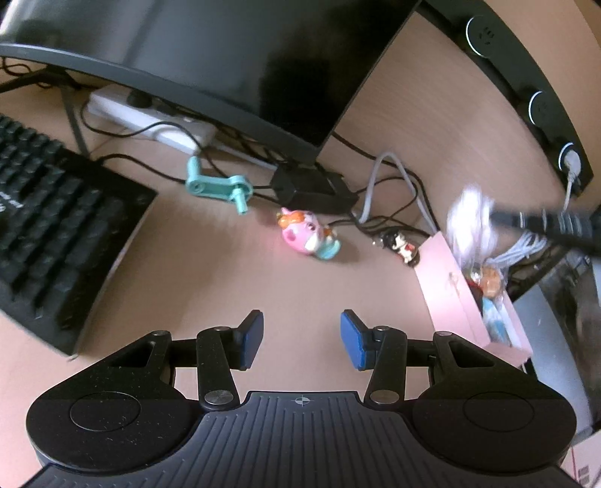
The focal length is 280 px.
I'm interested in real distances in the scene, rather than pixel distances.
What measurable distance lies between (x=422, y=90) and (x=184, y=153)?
316 mm

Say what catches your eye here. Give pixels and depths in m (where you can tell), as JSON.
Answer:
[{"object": "crumpled white wad", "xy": [471, 217]}, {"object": "small dark-haired figurine", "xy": [402, 244], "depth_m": 0.393}, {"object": "monitor", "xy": [225, 56], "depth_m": 0.176}, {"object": "black socket rail", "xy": [526, 86]}, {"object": "pink box", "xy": [450, 296], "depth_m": 0.327}, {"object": "white power strip", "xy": [150, 116], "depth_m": 0.273}]

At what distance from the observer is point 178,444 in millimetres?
44

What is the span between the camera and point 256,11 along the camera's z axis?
0.506 feet

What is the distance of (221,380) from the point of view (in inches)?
2.65

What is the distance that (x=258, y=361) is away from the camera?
0.613 feet

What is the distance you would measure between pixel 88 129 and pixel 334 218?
33.9 centimetres

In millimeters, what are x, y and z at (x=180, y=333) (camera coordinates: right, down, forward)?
(-81, 56, 170)

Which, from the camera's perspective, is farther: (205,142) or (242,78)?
(205,142)

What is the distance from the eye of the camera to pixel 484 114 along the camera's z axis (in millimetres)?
315

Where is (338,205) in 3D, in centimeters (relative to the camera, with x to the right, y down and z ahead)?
(4.8, -5.6, 35.8)

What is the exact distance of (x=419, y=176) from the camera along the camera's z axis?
1.294 feet

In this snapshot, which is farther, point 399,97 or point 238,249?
point 399,97

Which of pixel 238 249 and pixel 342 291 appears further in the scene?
pixel 342 291

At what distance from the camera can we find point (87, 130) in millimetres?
235

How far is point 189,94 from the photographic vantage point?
0.621ft

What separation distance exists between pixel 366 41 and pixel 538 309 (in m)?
0.553

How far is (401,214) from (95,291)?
0.427 m
